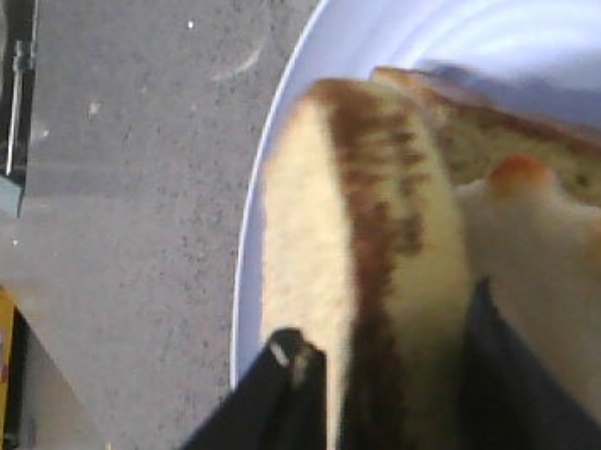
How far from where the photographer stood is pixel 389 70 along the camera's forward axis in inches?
8.51

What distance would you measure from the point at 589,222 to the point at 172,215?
0.998 feet

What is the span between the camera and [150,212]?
17.89 inches

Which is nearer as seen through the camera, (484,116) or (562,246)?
(562,246)

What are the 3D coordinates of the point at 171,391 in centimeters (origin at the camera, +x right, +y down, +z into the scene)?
(-6.0, 7.7, 41.0)

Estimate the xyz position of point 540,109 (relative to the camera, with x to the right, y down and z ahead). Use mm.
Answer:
(56, -27, 192)

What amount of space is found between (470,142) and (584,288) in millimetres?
52

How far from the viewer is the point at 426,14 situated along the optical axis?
208 mm

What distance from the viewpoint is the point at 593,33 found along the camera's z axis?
174 mm

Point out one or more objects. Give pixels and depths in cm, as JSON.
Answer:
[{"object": "bread", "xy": [344, 212], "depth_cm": 11.6}, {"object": "egg", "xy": [583, 297], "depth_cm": 13.6}]

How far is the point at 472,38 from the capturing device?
0.203 m

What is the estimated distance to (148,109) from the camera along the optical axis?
1.531 ft

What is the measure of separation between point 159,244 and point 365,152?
1.083ft

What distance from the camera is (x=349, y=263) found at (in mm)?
112

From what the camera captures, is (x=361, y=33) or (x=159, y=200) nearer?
(x=361, y=33)

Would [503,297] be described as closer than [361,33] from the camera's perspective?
Yes

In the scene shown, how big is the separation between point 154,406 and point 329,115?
0.330 metres

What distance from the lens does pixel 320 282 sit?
4.83 inches
